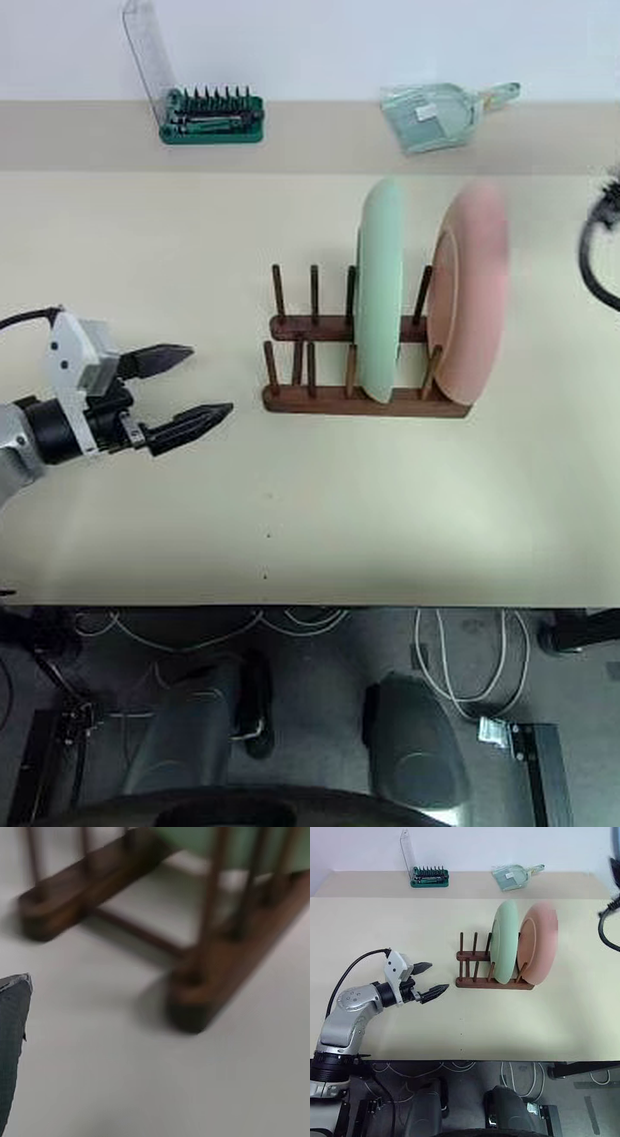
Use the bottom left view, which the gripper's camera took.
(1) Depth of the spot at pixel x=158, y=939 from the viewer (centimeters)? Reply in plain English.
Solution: The spot at pixel x=158, y=939 has a depth from the camera of 21.2 cm.
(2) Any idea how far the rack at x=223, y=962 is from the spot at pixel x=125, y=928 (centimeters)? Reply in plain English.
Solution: The distance from the rack at x=223, y=962 to the spot at pixel x=125, y=928 is 5.7 cm.
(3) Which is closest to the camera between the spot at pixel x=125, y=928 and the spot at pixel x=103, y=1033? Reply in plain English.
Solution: Of the two, the spot at pixel x=125, y=928 and the spot at pixel x=103, y=1033, the one nearest the camera is the spot at pixel x=103, y=1033.
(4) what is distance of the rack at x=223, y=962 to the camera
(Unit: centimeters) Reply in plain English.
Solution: The rack at x=223, y=962 has a depth from the camera of 19.2 cm.
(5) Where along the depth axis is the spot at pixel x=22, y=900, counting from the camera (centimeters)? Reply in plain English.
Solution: The camera is separated from the spot at pixel x=22, y=900 by 21.7 cm.
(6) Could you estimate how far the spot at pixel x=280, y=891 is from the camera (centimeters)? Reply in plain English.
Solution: The camera is separated from the spot at pixel x=280, y=891 by 23.5 cm.
